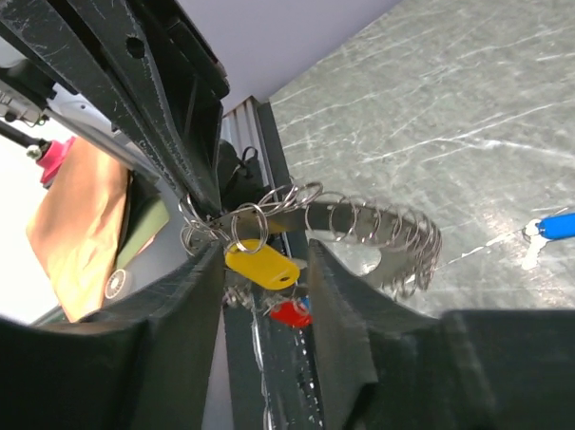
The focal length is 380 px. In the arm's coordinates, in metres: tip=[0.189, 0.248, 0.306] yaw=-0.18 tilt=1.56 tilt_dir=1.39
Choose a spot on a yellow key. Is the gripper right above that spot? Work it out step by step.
Yellow key: at (267, 268)
Where the gripper would land: (457, 389)
Error right in the image ~ -0.023 m
Error up in the image ~ 0.013 m
Image right, in the arm's axes = (cos(yaw), sin(yaw)) = (cos(-0.18), sin(-0.18)) = (0.984, -0.179)
Image up, in the arm's axes = (-sin(yaw), cos(yaw)) = (0.179, 0.984)
Move = error right * image right + error up * image up = -0.023 * (0.984, -0.179) + 0.013 * (0.179, 0.984) = (-0.020, 0.017) m
New position = tip + move = (0.189, 0.248) + (-0.020, 0.017) = (0.169, 0.265) m
Length of the move = sqrt((-0.020)**2 + 0.017**2) = 0.026 m
Lined up (within 0.02 m)? 0.026 >= 0.02, so no
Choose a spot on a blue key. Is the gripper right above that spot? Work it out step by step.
Blue key: at (554, 228)
Where the gripper would land: (457, 389)
Error right in the image ~ 0.128 m
Error up in the image ~ 0.124 m
Image right, in the arm's axes = (cos(yaw), sin(yaw)) = (cos(-0.18), sin(-0.18)) = (0.984, -0.179)
Image up, in the arm's axes = (-sin(yaw), cos(yaw)) = (0.179, 0.984)
Move = error right * image right + error up * image up = 0.128 * (0.984, -0.179) + 0.124 * (0.179, 0.984) = (0.148, 0.099) m
New position = tip + move = (0.189, 0.248) + (0.148, 0.099) = (0.337, 0.347) m
Length of the move = sqrt(0.148**2 + 0.099**2) = 0.178 m
Lined up (within 0.02 m)? 0.178 >= 0.02, so no
